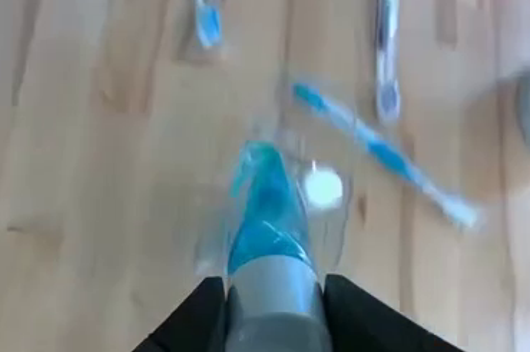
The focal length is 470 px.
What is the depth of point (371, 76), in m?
0.392
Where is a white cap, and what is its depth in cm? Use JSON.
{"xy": [278, 341], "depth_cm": 8.9}
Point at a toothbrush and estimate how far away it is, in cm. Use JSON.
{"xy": [460, 211], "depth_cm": 37.7}
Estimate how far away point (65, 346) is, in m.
0.291
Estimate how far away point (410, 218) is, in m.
0.378
